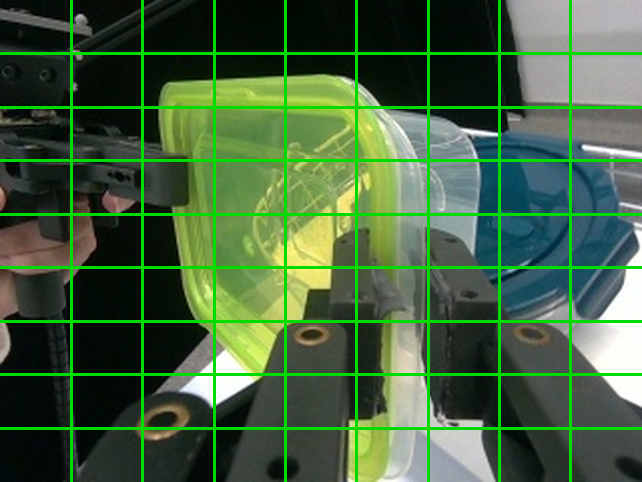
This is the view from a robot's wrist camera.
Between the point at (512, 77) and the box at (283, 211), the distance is 198 cm.
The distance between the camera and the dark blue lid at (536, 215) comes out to 21 cm.
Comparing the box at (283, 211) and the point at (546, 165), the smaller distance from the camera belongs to the box at (283, 211).
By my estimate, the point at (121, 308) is 115 cm from the camera.
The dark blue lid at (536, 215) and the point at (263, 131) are 14 cm apart.
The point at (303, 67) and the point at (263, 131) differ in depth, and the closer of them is the point at (263, 131).
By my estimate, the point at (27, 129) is 23 cm from the camera.
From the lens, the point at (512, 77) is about 182 cm away.
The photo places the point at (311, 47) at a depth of 132 cm.
